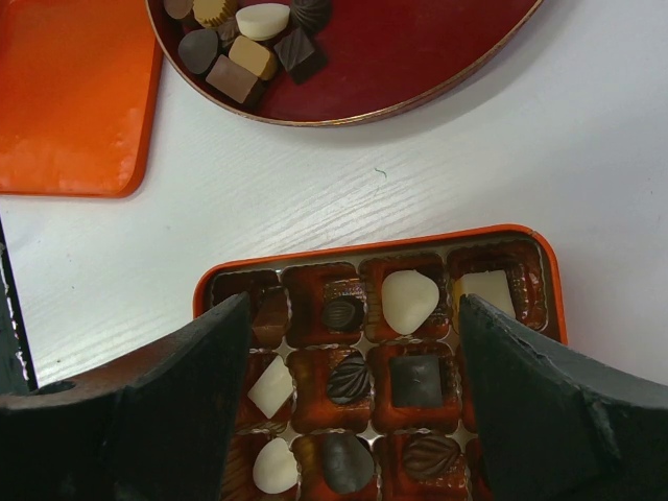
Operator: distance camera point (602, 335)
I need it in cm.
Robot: approx. 22.6 cm
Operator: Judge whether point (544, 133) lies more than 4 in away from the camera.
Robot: yes
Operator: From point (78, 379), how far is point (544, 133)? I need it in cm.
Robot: approx. 25.0 cm
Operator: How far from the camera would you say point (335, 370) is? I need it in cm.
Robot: approx. 25.4 cm
